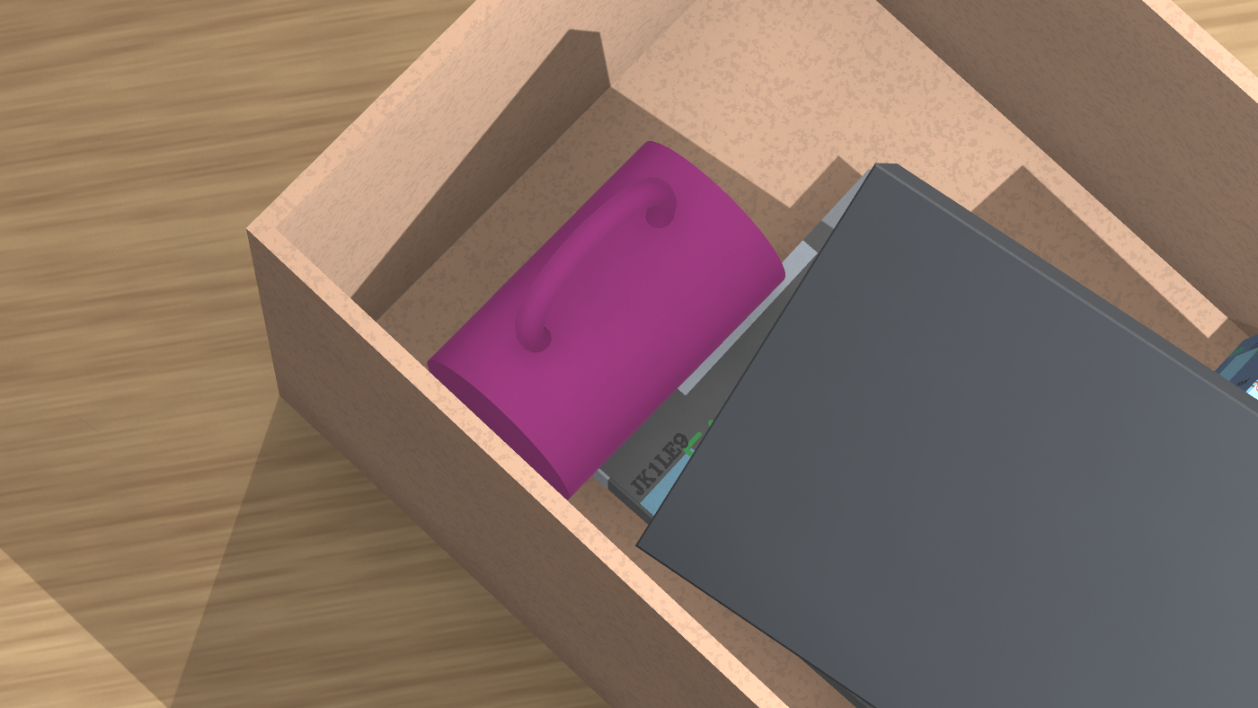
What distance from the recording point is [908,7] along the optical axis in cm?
204.1

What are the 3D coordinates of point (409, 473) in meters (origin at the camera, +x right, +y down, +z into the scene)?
(-0.075, 0.041, 1.945)

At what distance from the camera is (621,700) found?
77.71 inches

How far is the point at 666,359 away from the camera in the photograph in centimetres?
197.5

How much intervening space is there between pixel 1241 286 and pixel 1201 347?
0.149 ft

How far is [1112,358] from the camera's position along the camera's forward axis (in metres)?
1.806

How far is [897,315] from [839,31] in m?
0.260

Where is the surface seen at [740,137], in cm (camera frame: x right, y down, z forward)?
(4.0, -7.8, 205.1)

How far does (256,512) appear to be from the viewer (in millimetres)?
2018

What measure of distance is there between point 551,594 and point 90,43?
0.967ft

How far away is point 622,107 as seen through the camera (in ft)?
6.738

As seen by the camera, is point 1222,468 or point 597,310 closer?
point 1222,468

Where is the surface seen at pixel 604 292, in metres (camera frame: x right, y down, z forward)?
(-0.009, -0.021, 1.965)

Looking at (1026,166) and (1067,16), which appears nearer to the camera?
(1067,16)

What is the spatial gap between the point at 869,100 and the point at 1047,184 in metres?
0.071

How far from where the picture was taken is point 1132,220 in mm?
2033

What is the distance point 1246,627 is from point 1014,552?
7.8cm

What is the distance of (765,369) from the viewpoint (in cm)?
183.5

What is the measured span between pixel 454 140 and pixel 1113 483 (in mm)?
267

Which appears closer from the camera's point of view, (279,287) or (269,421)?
(279,287)

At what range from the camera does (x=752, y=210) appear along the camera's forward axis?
204.5cm
